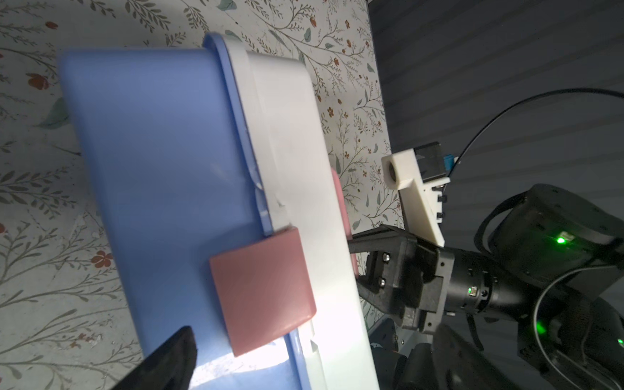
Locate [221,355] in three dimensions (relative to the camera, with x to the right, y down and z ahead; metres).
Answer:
(-0.043, 0.072, 0.113)

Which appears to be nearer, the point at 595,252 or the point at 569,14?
the point at 595,252

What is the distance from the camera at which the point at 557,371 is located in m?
0.185

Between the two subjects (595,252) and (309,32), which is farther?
(309,32)

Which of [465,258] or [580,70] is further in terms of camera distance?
[580,70]

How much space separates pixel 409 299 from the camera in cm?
19.8

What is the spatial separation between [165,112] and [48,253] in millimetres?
163

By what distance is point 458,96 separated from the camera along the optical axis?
21.78 inches

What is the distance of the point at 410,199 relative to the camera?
22.1 cm

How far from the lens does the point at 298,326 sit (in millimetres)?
126

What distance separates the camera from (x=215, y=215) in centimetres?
12.1

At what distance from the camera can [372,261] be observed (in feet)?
0.754

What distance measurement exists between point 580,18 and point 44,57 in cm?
72.9

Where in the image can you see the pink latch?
(263, 288)

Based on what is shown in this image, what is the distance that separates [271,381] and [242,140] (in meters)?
0.121

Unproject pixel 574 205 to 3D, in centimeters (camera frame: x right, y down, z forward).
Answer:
(20.5, 0.8, 18.6)

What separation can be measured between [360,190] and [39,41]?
1.428ft

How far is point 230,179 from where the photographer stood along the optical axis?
12.8 centimetres
